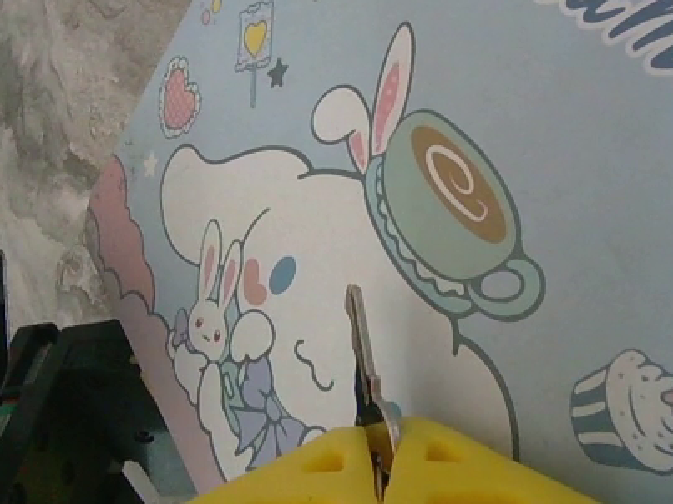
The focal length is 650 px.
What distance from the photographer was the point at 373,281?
10.8cm

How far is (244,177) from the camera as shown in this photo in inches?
5.27

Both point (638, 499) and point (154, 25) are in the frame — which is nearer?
point (638, 499)

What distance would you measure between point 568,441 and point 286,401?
5.3 centimetres

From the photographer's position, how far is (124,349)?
0.181 m

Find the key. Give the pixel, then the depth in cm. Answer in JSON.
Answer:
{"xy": [359, 347], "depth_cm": 9.8}

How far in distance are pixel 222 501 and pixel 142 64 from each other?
0.282 m

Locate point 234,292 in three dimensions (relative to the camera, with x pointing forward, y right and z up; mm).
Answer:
(133, -20, -8)

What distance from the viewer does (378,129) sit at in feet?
0.361

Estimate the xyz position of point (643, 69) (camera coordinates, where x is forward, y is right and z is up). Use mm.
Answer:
(79, 39, 23)

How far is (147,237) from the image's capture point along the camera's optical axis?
157 millimetres

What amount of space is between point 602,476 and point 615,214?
0.032 meters

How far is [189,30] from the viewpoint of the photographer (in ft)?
0.504

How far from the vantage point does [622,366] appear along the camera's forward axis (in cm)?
7.8

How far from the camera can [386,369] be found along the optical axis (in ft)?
0.342

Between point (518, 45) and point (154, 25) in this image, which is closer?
point (518, 45)

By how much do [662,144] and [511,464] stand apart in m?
0.043

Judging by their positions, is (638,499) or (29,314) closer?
(638,499)
